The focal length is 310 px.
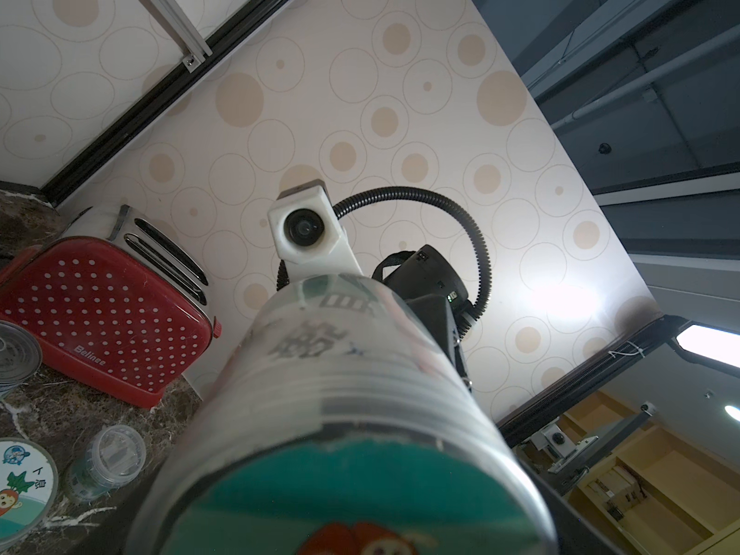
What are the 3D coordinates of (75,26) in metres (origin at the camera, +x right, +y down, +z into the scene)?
(-0.442, -0.353, 0.420)

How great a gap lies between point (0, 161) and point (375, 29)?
0.753m

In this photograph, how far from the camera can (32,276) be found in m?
0.343

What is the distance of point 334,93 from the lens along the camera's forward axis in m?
0.662

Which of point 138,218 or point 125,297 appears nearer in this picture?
point 125,297

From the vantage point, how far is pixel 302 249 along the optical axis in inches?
6.66

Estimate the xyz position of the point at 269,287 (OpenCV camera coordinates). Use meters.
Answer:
(-0.234, 0.022, 0.695)

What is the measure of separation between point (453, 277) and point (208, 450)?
22.2 cm

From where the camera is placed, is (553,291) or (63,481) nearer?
(63,481)

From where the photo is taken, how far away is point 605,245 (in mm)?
737

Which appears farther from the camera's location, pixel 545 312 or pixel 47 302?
pixel 545 312

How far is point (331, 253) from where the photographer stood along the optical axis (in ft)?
0.557

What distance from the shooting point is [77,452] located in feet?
1.223

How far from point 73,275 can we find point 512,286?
0.788 metres

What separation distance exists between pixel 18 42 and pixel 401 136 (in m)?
0.631

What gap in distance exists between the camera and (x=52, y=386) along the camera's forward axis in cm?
38.7

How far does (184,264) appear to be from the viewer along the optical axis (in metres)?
0.504

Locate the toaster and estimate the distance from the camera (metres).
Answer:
(99, 311), 0.387 metres
